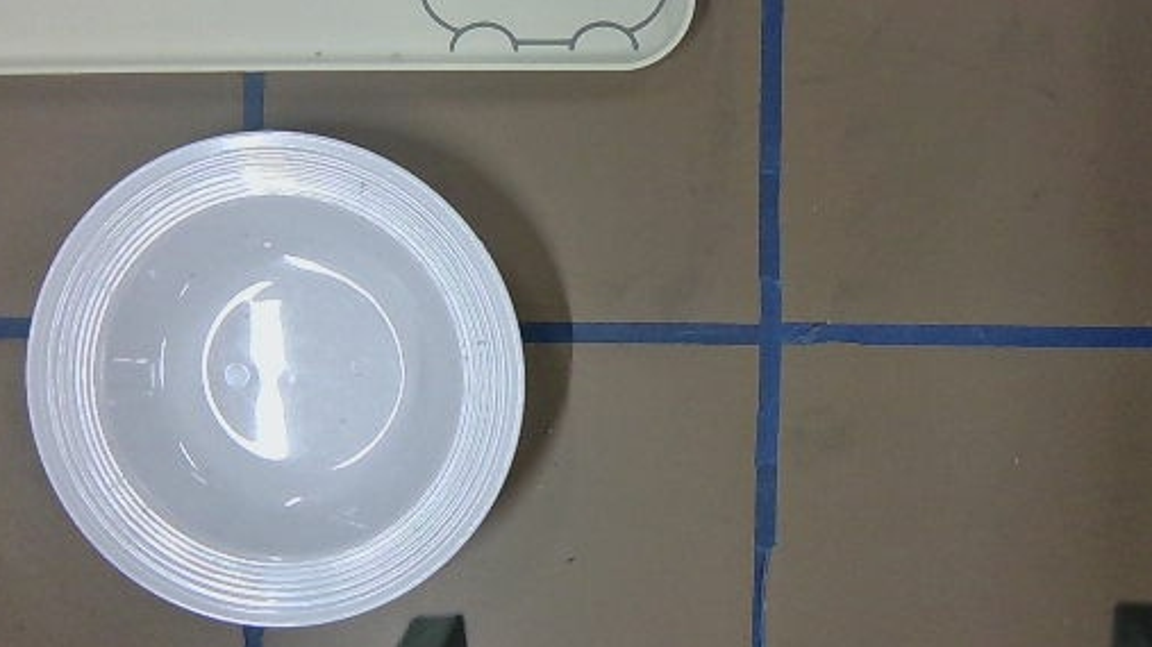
Tell me how far into the scene the white round plate sits, measured from the camera.
A: 0.24 meters
B: 0.73 meters
C: 0.34 meters
D: 0.50 meters
D: 0.50 meters
I'm curious how wide the white round plate is.
A: 0.22 meters
B: 0.08 meters
C: 0.14 meters
A: 0.22 meters
